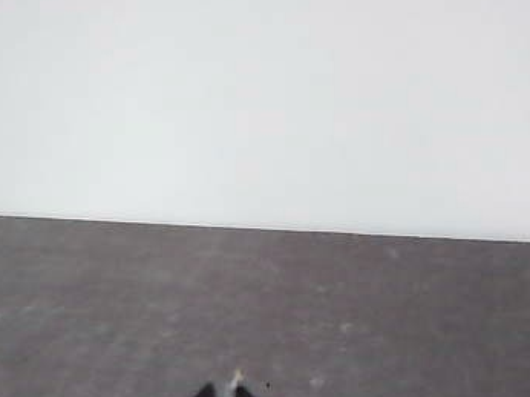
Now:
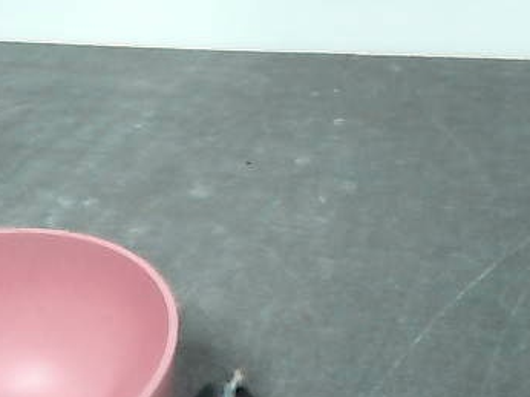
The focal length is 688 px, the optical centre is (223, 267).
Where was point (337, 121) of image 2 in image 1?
[345, 328]
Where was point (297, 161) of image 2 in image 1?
[312, 383]
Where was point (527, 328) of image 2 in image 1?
out of view
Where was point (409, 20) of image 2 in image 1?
[403, 205]
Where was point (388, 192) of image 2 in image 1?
out of view
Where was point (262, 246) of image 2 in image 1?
out of view
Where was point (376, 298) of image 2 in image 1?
out of view
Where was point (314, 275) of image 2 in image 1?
out of view
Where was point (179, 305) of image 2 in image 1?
out of view
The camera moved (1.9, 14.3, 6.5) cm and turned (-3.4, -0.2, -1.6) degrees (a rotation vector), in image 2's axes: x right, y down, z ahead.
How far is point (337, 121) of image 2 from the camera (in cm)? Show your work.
Match in image 1: (345, 328)
Lens distortion: small
Without the rotation = (345, 328) rotated by (3.4, 0.2, 1.6) degrees = (346, 290)
Disparity in y = 290 − 121 = 169 px
Pixels from centre = 290 − 267 = 23 px
Depth = (focal length × move down − pixels from centre × move ahead) ÷ disparity = (688 × 14.3 − 23 × 6.5) ÷ 169 = (9838.4 − 149.5) ÷ 169 = 9688.9 ÷ 169 = 57.3 cm
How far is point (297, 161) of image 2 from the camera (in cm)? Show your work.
Match in image 1: (312, 383)
Lens distortion: small
Without the rotation = (312, 383) rotated by (3.4, 0.2, 1.6) degrees = (311, 344)
Disparity in y = 344 − 161 = 183 px
Pixels from centre = 344 − 267 = 77 px
Depth = (focal length × move down − pixels from centre × move ahead) ÷ disparity = (688 × 14.3 − 77 × 6.5) ÷ 183 = (9838.4 − 500.5) ÷ 183 = 9337.9 ÷ 183 = 51.0 cm
